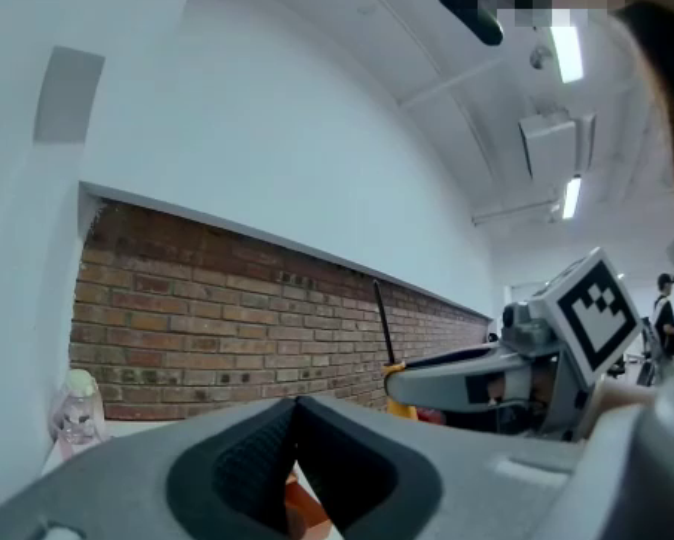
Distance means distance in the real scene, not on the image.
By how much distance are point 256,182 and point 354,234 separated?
1.683ft

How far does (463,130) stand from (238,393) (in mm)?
3053

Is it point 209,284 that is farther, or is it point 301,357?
point 301,357

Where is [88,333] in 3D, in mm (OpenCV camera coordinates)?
(-695, 169, 386)

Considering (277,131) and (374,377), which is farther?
(374,377)

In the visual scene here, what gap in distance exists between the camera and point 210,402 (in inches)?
24.24

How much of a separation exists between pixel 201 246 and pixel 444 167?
285.5cm

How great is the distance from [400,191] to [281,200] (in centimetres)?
101.0

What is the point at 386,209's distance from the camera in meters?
1.32

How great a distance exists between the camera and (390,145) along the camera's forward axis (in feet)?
5.08

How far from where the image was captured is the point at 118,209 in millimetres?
492

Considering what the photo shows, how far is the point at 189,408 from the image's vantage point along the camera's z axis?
1.842 feet

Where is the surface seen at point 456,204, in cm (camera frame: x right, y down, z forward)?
(148.2, -81.7, 268.7)

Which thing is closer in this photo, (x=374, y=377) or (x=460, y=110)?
(x=374, y=377)

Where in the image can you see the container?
(307, 506)

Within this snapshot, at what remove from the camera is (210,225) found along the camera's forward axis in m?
0.71

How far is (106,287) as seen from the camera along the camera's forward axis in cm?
44.6

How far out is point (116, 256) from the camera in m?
0.48
